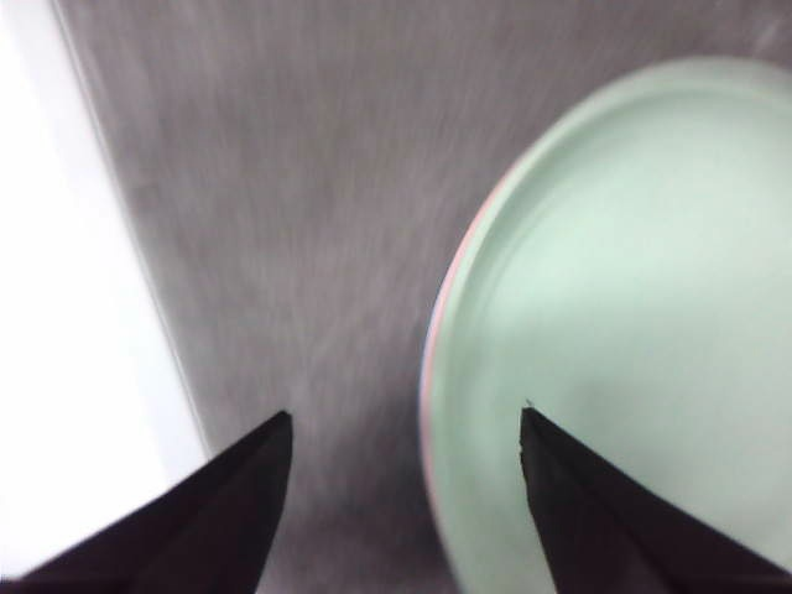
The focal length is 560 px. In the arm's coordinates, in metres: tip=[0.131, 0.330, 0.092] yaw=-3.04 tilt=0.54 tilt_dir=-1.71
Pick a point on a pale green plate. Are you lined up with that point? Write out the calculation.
Pale green plate: at (616, 291)
Spot straight below the gripper: (378, 411)
Offset right in the image ≈ 0.087 m
Offset up in the image ≈ 0.044 m
Image right, in the arm's axes = (cos(yaw), sin(yaw)) = (cos(-3.04), sin(-3.04)) = (-0.995, -0.101)
Image up, in the arm's axes = (-sin(yaw), cos(yaw)) = (0.101, -0.995)
Move = offset right × image right + offset up × image up = 0.087 × (-0.995, -0.101) + 0.044 × (0.101, -0.995) = (-0.082, -0.053) m
Goal = tip + move = (0.131, 0.330) + (-0.082, -0.053) = (0.049, 0.277) m
Distance to move = √((-0.082)² + (-0.053)²) = 0.098 m
Lined up (within 0.02 m)? 0.098 ≥ 0.02, so no
